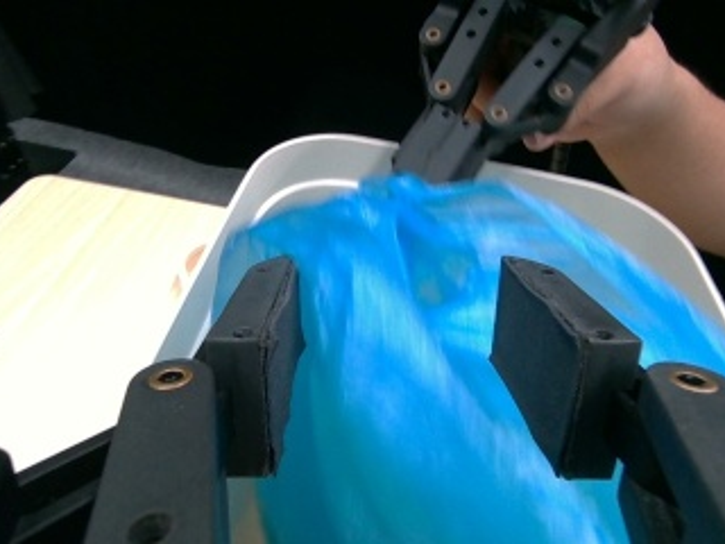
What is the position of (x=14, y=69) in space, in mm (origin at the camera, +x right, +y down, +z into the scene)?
(-1001, -584, 1392)

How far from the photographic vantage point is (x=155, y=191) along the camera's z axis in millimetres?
1458

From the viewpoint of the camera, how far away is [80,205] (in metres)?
0.591

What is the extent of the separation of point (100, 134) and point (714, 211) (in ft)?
5.437

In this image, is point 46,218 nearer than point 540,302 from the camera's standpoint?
No

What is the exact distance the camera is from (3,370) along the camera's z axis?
1.415ft

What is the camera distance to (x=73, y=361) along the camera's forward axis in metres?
0.446

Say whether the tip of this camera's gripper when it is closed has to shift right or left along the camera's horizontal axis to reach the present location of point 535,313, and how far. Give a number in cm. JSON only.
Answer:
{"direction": "right", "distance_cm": 2.3}

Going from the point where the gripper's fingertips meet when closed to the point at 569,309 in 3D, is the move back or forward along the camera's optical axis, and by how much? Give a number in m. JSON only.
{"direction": "back", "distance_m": 0.030}

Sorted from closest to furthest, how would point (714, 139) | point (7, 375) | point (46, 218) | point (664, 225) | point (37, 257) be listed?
point (664, 225) < point (714, 139) < point (7, 375) < point (37, 257) < point (46, 218)

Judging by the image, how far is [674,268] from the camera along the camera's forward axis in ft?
0.616

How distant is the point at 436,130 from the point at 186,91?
1338 millimetres

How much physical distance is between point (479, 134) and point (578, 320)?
0.111 metres

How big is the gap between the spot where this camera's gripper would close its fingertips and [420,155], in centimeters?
7.8

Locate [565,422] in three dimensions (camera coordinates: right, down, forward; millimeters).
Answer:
(32, 24, 78)

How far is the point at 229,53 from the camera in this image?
1218 millimetres

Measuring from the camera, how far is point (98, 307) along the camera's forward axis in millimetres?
491

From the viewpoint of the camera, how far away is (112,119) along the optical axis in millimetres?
1481

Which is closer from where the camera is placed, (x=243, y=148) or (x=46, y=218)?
(x=46, y=218)

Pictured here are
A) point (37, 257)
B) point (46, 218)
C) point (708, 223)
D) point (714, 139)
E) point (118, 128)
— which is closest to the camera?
point (714, 139)

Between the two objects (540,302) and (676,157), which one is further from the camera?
(676,157)

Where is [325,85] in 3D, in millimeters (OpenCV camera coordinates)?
(-92, -460, 1207)

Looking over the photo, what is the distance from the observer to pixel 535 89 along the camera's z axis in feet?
0.572

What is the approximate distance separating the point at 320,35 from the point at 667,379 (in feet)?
3.946

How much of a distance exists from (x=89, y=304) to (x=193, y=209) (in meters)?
0.175

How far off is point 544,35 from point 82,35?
1.479 metres

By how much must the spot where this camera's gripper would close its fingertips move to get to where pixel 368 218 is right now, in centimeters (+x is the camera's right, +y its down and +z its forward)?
(-0.6, -2.5, 5.1)
